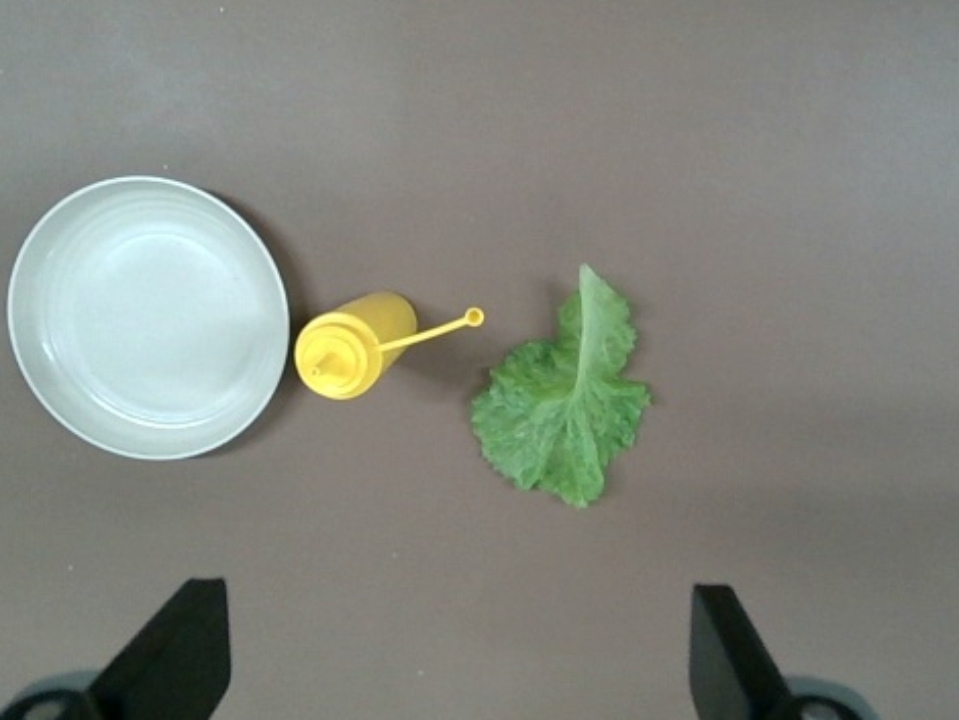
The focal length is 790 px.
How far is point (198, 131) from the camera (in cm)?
55.1
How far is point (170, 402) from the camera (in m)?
0.572
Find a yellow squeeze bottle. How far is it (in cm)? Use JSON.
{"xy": [347, 347], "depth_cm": 41.3}
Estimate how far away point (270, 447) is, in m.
0.581
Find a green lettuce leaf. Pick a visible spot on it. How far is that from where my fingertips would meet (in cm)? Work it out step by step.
Where the fingertips would meet: at (467, 602), depth ≈ 16.4 cm
Green lettuce leaf: at (558, 413), depth ≈ 54.4 cm
Forward = object depth - fingertip depth = 54.4 - 16.4 = 38.0 cm
Right of the fingertips ≈ 3.8 cm
Down from the fingertips ≈ 0.7 cm
Straight-line distance = √(forward² + right² + down²) = √(38.0² + 3.8² + 0.7²) = 38.2 cm
